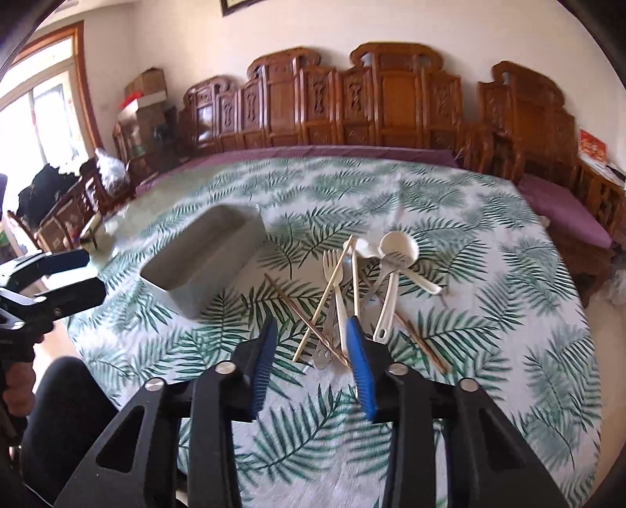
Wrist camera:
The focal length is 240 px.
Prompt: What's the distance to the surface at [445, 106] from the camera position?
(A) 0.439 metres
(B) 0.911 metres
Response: (B)

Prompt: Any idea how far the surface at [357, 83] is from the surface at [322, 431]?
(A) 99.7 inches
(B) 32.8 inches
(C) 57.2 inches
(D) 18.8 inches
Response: (C)

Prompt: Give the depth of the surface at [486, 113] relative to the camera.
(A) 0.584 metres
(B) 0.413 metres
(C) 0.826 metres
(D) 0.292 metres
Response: (C)

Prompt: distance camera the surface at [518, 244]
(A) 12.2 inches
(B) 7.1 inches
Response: (A)

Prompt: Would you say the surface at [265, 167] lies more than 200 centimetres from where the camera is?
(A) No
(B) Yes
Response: (A)

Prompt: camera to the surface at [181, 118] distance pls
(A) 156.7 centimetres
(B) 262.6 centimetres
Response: (A)

